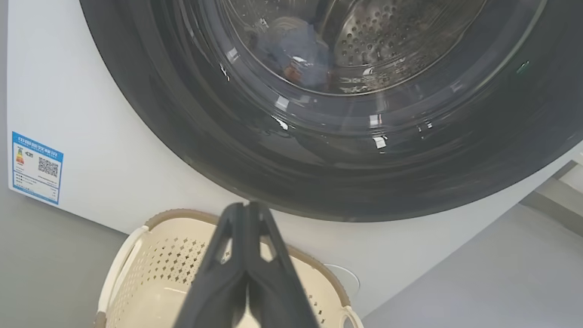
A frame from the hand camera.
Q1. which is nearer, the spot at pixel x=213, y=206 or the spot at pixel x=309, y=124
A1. spot at pixel x=309, y=124

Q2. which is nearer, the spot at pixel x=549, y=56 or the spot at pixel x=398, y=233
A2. spot at pixel x=549, y=56

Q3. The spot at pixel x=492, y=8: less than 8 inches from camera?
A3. no

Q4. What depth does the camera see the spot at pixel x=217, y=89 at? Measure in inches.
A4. 13.8

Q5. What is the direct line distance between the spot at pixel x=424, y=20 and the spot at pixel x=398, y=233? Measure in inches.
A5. 10.1

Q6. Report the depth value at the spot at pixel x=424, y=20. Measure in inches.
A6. 13.7

